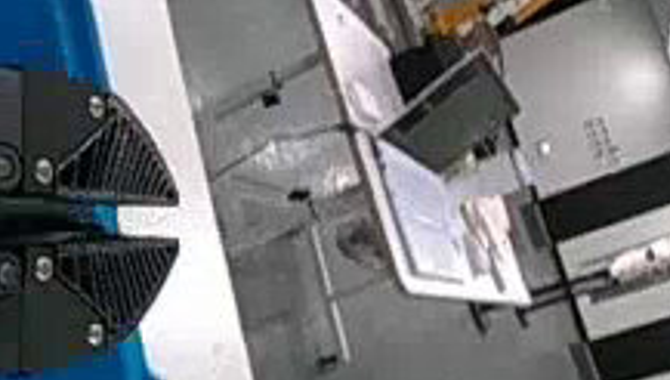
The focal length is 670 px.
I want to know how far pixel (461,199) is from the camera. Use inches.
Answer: Somewhere near 60 inches.
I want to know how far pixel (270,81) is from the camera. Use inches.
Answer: Somewhere near 51 inches.
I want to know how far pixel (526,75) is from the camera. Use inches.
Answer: Somewhere near 355 inches.
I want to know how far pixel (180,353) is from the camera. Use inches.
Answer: Somewhere near 16 inches.
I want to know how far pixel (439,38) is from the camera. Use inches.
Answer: Somewhere near 58 inches.
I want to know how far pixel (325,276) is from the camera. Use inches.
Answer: Somewhere near 92 inches.
